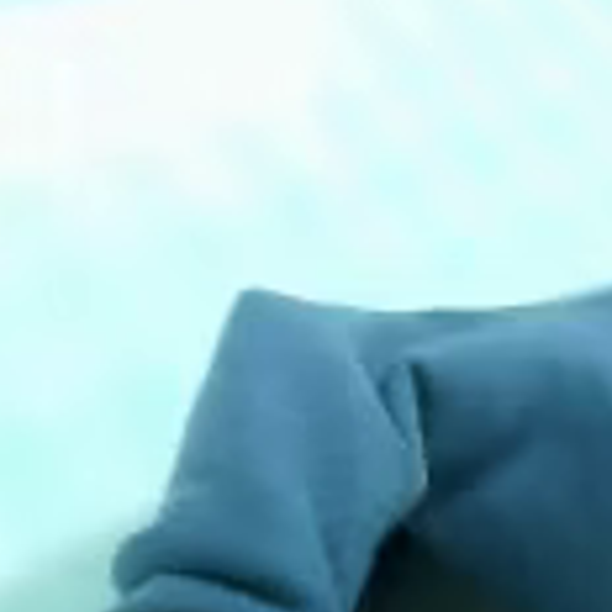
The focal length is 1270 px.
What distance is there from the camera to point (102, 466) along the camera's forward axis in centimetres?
60.2

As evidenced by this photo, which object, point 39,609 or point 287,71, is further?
point 287,71

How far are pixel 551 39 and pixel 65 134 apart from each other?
377 mm

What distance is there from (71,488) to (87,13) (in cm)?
30.5

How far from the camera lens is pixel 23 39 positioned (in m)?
0.728

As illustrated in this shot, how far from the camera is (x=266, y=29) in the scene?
0.802 m

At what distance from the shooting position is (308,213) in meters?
0.733

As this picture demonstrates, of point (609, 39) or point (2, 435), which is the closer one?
point (2, 435)

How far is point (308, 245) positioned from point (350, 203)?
0.046 m

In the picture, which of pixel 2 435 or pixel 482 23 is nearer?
pixel 2 435

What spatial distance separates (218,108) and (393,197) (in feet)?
0.381

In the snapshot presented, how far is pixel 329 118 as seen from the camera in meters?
0.779

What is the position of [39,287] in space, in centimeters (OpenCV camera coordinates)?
(-13.4, -0.9, 64.5)

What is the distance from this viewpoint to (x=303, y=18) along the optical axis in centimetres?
82.1

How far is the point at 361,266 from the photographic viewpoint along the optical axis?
2.379ft

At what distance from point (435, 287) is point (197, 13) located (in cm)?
22.6

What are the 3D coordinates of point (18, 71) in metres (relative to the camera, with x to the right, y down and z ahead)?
(-0.160, -0.131, 0.715)

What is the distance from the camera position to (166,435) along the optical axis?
624mm

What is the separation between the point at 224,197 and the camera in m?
0.717

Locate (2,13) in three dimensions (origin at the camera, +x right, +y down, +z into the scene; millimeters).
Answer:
(-172, -167, 732)

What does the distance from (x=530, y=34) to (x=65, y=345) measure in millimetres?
437
